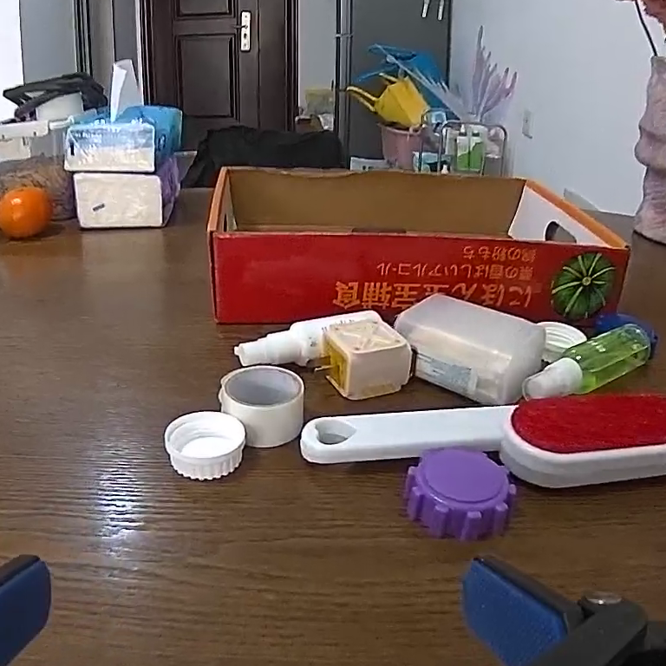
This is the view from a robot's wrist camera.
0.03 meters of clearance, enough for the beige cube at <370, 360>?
no

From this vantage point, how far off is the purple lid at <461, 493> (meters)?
0.287

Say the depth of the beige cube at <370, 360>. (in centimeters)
37.6

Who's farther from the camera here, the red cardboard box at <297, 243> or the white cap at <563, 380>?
red cardboard box

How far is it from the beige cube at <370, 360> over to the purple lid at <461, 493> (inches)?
4.5

